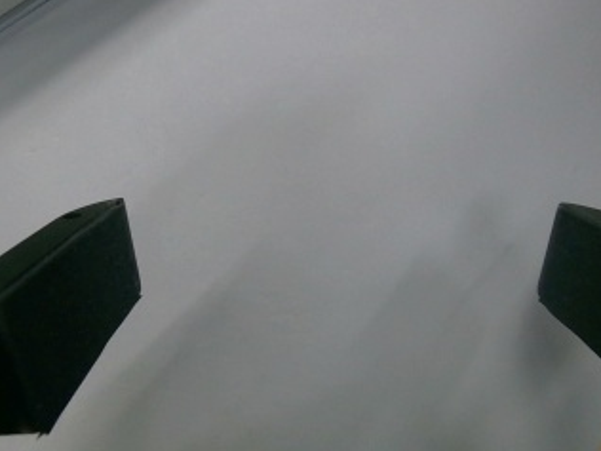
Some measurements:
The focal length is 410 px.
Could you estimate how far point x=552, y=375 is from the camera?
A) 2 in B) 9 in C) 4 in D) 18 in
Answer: C
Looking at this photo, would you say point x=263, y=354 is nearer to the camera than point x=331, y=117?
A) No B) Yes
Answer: B
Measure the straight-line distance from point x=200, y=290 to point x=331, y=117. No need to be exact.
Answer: 3 in
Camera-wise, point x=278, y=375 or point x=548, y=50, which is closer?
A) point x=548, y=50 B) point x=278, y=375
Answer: B
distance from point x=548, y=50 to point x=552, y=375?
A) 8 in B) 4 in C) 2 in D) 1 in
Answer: B
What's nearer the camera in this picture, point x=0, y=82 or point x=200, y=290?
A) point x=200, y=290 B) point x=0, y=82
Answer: A
